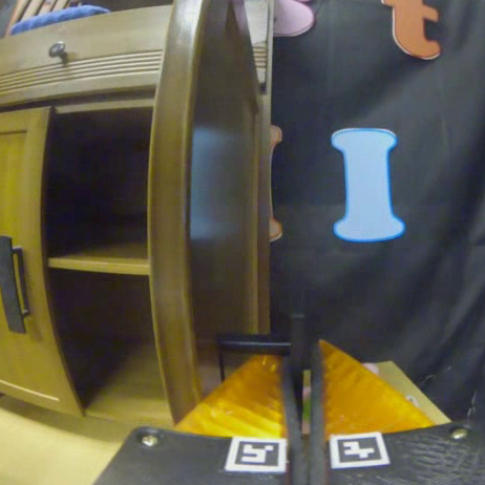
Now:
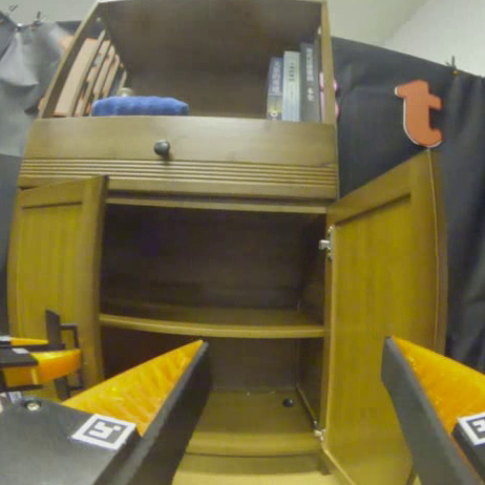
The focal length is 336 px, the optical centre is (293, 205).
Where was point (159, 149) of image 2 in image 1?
[55, 51]
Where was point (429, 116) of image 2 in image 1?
[424, 27]
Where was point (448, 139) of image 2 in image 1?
[448, 53]
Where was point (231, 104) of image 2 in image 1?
hidden
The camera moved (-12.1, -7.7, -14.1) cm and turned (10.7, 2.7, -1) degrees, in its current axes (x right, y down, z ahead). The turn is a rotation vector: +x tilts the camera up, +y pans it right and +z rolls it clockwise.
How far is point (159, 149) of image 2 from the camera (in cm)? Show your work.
Same point in image 1: (55, 51)
Lens distortion: too large to triangulate
Depth by eye ≈ 47.9 cm
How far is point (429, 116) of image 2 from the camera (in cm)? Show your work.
Same point in image 1: (424, 27)
Lens distortion: too large to triangulate
Depth by eye ≈ 111.5 cm
